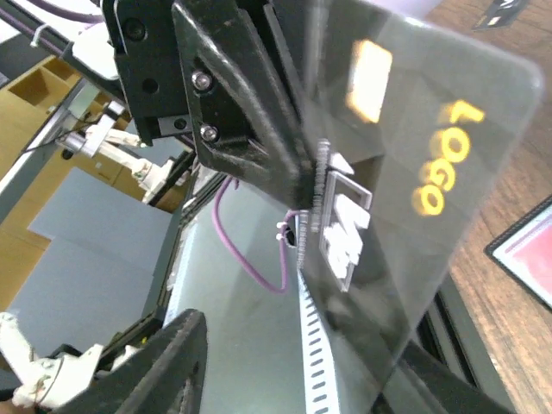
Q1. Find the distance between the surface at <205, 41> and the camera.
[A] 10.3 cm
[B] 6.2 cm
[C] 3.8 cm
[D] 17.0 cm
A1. [A]

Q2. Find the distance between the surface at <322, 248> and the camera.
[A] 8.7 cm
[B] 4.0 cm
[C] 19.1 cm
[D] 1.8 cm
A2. [A]

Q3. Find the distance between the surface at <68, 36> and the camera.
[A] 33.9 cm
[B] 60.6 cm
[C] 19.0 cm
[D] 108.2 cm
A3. [B]

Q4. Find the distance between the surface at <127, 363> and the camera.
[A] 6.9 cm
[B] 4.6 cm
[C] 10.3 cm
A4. [A]

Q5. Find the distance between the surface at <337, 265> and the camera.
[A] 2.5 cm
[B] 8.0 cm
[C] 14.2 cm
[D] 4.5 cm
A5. [B]

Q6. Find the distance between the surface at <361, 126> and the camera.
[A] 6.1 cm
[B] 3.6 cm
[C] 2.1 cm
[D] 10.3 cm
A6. [A]

